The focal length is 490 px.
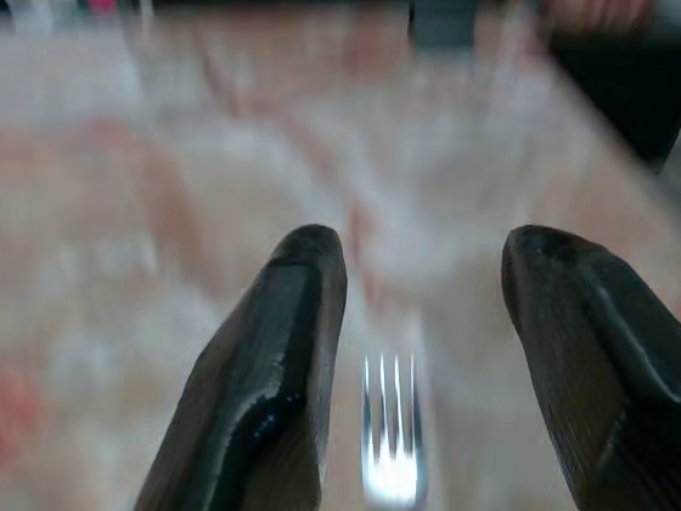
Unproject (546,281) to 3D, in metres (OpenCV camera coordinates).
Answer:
(0.033, 0.004, 0.078)

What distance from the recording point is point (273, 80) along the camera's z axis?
50.8 centimetres

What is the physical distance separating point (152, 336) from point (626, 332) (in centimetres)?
20.4

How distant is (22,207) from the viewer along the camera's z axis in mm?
317

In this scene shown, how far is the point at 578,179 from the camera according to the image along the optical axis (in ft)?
1.07

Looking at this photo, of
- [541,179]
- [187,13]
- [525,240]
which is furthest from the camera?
[187,13]

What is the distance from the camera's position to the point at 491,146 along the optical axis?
1.204 ft

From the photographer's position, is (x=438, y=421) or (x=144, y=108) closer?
(x=438, y=421)

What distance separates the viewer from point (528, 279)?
0.09m

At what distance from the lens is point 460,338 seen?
0.701ft

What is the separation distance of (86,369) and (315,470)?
176 millimetres

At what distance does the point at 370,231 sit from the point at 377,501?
0.509 ft

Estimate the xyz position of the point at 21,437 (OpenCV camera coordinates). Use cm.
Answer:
(-11.9, 6.8, 18.5)

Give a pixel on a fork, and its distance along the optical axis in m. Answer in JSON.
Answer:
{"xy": [394, 445], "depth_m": 0.172}

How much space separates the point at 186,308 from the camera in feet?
0.77

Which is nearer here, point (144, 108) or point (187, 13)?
point (144, 108)

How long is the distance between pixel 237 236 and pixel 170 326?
0.238ft

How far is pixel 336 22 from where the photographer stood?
823mm
